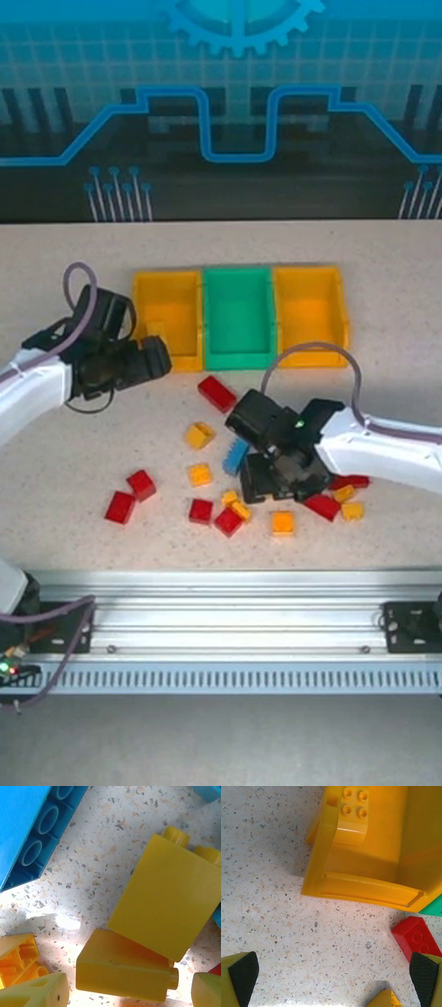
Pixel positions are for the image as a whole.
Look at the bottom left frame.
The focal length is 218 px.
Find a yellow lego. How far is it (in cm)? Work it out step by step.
Position in the image: (126, 970)
Edge pixels: (77, 957), (178, 973)
Size in pixels = sqrt((178 - 77)**2 + (973 - 957)**2) = 102 px
Actual size ~ 4.2 cm
Distance from the camera = focal length * actual size / size in pixels = 218 * 4.2 / 102 = 9.0 cm
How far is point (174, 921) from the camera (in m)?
0.078
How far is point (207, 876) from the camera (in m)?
0.072
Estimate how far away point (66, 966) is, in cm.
12.7
